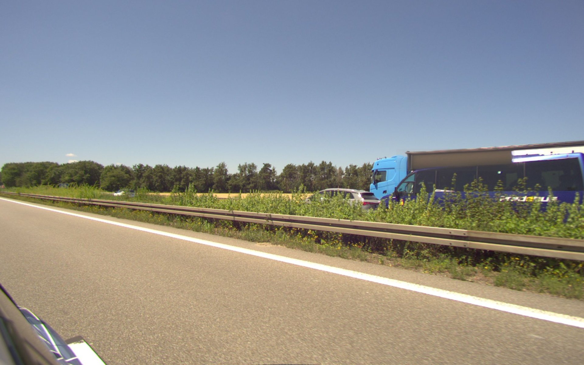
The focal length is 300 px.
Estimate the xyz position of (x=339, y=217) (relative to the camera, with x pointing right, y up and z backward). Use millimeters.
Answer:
(1288, -874, -7457)

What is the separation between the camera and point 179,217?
40.3 feet

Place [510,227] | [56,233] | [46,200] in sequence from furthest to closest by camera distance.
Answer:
[46,200]
[56,233]
[510,227]

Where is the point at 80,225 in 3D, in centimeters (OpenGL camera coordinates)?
(-795, -163, -1164)

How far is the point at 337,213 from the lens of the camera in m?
7.55

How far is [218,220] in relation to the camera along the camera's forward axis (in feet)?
34.4

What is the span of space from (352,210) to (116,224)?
9112mm

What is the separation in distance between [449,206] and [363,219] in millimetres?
1838

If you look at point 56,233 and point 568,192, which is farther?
point 568,192

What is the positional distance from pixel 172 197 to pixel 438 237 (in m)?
12.3

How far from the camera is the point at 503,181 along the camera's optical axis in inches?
230

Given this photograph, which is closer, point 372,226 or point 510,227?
point 510,227

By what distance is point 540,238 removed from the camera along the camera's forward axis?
447 cm

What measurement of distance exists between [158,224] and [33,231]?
3855mm

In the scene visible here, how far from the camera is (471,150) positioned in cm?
1635

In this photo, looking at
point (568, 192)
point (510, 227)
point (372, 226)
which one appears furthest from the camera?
point (568, 192)

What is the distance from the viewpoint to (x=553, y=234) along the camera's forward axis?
15.6ft

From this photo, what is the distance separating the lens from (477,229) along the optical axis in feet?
16.4

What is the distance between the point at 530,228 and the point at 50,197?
105ft

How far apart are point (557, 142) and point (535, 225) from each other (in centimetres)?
1276

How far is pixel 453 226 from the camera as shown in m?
5.52

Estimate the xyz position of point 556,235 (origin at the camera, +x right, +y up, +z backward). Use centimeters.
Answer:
(391, -76, -440)
